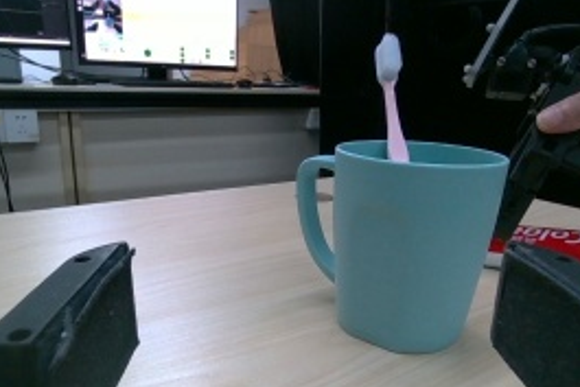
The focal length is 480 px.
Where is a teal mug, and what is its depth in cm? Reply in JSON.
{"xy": [416, 206], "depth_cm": 21.5}
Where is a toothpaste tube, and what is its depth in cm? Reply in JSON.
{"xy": [574, 243], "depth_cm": 33.4}
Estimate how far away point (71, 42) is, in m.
1.634
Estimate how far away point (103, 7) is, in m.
1.631
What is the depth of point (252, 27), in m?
2.755
